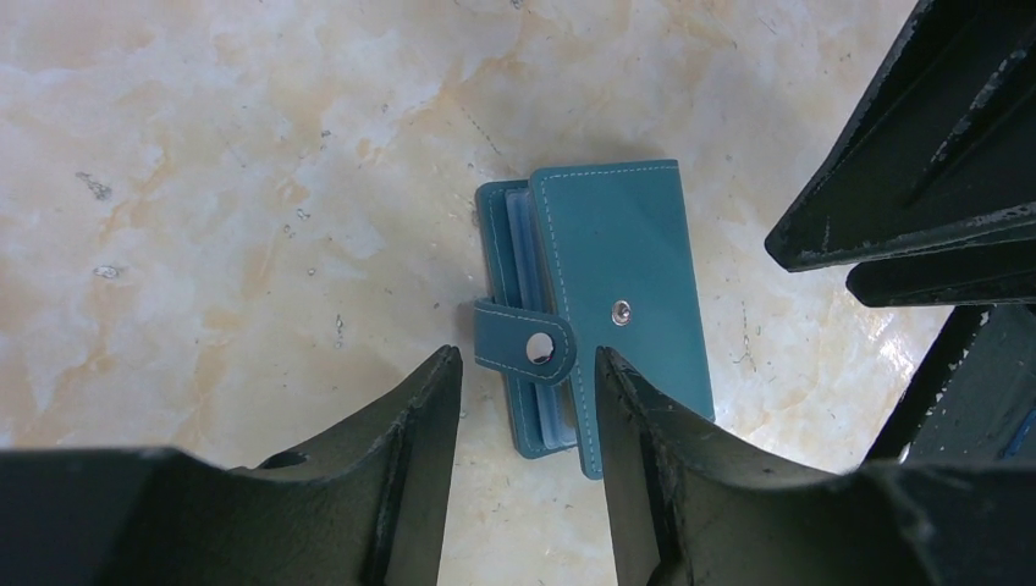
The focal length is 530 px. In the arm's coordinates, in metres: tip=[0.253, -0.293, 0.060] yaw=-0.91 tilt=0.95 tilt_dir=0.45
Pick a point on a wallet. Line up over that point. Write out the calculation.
Wallet: at (584, 226)
Spot straight below the gripper: (510, 357)
Offset right in the picture ≈ 0.025 m
Offset up in the picture ≈ 0.042 m
Picture right, in the arm's axes = (cos(yaw), sin(yaw)) = (cos(-0.91), sin(-0.91)) = (0.614, -0.790)
Picture up, in the arm's axes = (-sin(yaw), cos(yaw)) = (0.790, 0.614)
Move = offset right × picture right + offset up × picture up = 0.025 × (0.614, -0.790) + 0.042 × (0.790, 0.614) = (0.049, 0.006) m
Target = tip + move = (0.253, -0.293) + (0.049, 0.006) = (0.302, -0.287) m
Length of the move = √(0.049² + 0.006²) = 0.049 m
Lined up to begin with (within 0.02 m)? 0.049 ≥ 0.02, so no
